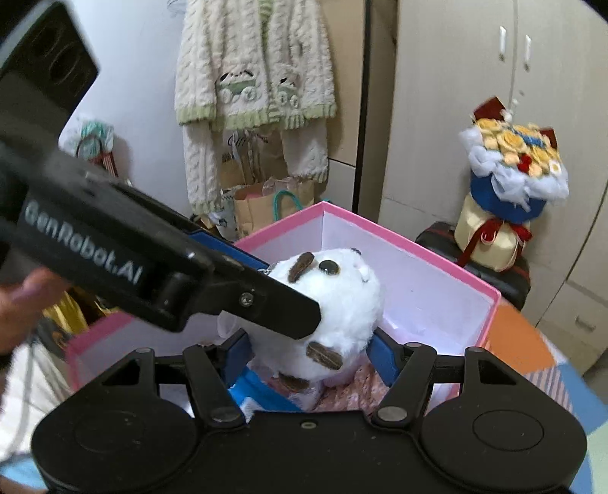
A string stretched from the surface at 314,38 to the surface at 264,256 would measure 88.8 cm.
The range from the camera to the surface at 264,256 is 27.1 cm.
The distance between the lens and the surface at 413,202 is 87.2 cm.
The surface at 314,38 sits 72.4 cm from the camera.
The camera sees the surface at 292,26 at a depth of 68.9 cm.
